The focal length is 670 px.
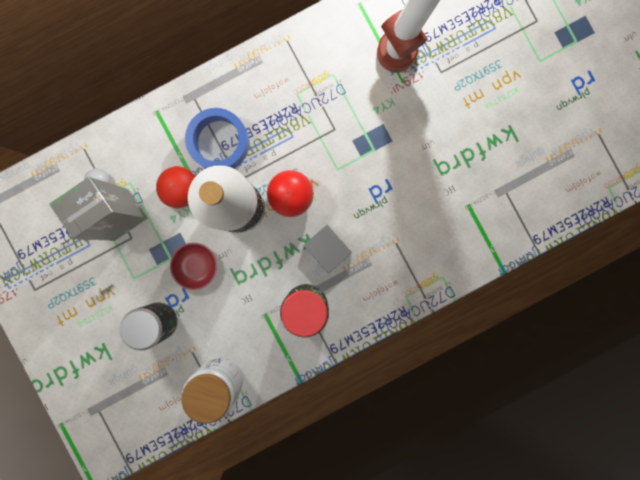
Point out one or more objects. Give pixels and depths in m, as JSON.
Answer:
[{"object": "box", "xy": [98, 210], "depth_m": 0.956}, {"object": "bowl", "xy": [193, 266], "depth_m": 1.149}]

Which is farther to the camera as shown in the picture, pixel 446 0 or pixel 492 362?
pixel 492 362

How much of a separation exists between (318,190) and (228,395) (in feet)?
1.243

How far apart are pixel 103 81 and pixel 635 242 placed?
1.541 meters

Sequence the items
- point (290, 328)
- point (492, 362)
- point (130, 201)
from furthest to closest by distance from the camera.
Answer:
point (492, 362) → point (130, 201) → point (290, 328)

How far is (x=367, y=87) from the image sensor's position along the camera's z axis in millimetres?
1158

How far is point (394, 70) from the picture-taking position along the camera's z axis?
1.142 m

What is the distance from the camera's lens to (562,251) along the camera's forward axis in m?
1.969

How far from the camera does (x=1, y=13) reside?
1.078m

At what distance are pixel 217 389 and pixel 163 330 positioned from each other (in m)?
0.131

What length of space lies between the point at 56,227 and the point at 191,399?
1.315 ft

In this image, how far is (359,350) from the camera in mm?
1151

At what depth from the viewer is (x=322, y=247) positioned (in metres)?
1.129

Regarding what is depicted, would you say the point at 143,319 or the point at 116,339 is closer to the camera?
the point at 143,319

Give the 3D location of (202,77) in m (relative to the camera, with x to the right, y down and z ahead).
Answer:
(-0.204, -0.282, 1.158)

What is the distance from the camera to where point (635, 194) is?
1155 millimetres

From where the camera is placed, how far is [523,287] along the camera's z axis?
1968 millimetres

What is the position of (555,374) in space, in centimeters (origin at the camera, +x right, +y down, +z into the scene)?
(46.8, 26.7, 132.6)
